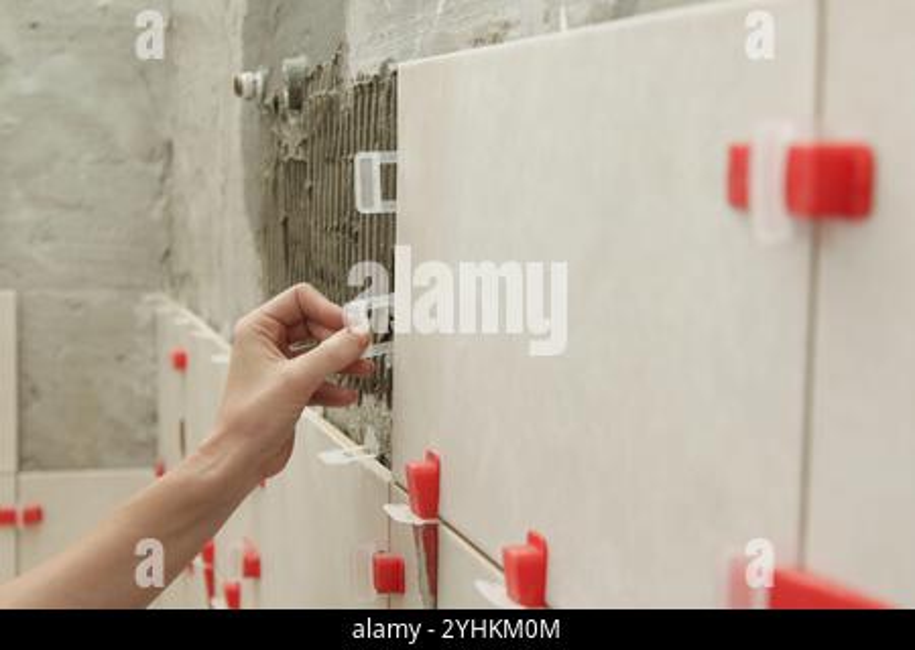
### Before I go further, how long is the white tile spacer clip at pixel (771, 181) in centimeters?
3.8 centimeters

### How far is the white tile spacer clip at pixel (771, 181) from me, looking through this camera in centimeters?
61.7 centimeters

